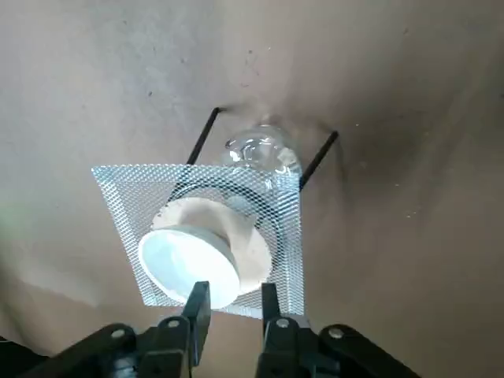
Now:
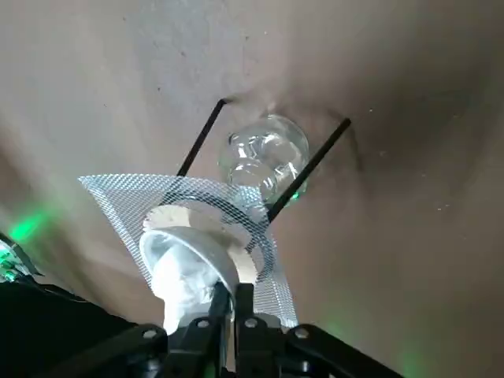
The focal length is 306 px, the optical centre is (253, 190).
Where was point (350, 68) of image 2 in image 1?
[342, 86]
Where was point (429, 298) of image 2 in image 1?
[395, 303]
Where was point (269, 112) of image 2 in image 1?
[263, 122]
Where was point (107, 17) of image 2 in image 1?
[105, 19]
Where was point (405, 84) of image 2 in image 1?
[387, 103]
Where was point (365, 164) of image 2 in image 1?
[347, 174]
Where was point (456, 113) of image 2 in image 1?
[427, 130]
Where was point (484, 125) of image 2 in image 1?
[448, 141]
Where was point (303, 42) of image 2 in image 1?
[303, 60]
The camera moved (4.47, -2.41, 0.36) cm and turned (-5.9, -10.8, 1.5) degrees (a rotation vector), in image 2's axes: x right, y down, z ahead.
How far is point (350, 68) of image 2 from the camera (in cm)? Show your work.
In image 1: (342, 86)
Lens distortion: small
Without the rotation = (342, 86) rotated by (5.9, 10.8, -1.5) degrees = (411, 36)
Disparity in x = 411 − 350 = 61 px
Pixels from centre = 411 − 253 = 158 px
Depth = (focal length × move right − pixels from centre × move ahead) / disparity = (306 × 4.47 − 158 × 0.36) / 61 = (1367.82 − 56.88) / 61 = 1310.94 / 61 = 21.5 cm
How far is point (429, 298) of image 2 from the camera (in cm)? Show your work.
In image 1: (395, 303)
Lens distortion: small
Without the rotation = (395, 303) rotated by (5.9, 10.8, -1.5) degrees = (469, 274)
Disparity in x = 469 − 429 = 40 px
Pixels from centre = 469 − 253 = 216 px
Depth = (focal length × move right − pixels from centre × move ahead) / disparity = (306 × 4.47 − 216 × 0.36) / 40 = (1367.82 − 77.76) / 40 = 1290.06 / 40 = 32.3 cm
